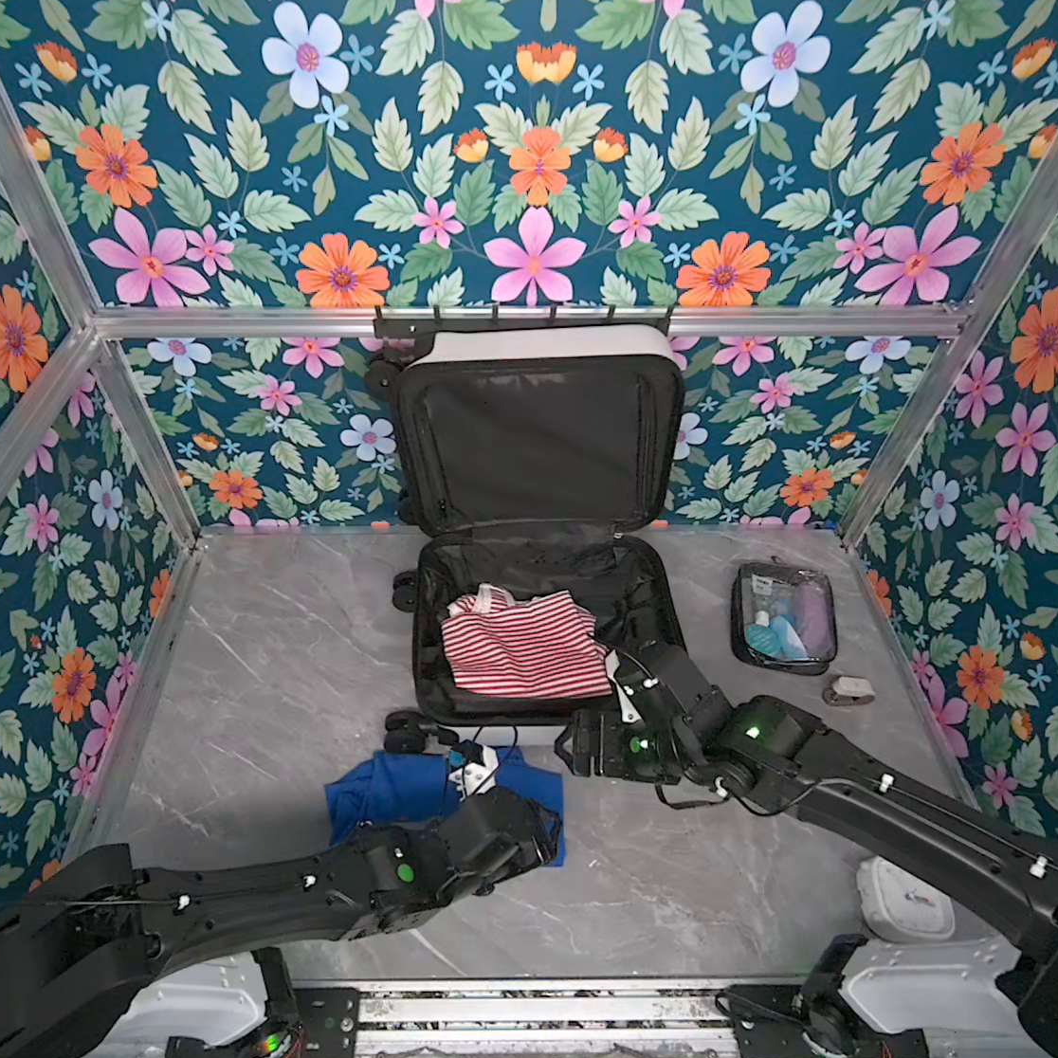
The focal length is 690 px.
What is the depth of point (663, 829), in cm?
89.0
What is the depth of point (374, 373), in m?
0.899
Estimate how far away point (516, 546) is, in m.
1.057
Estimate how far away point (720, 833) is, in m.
0.891
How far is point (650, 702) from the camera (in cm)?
60.6
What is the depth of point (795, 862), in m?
0.865
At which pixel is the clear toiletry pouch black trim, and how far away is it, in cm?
(783, 615), 109.5 cm
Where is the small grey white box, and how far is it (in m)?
(846, 690), 0.976 m
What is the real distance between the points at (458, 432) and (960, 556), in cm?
73.7
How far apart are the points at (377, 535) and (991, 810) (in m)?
0.999
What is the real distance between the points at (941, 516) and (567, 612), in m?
0.575
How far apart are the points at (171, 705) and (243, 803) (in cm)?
19.9
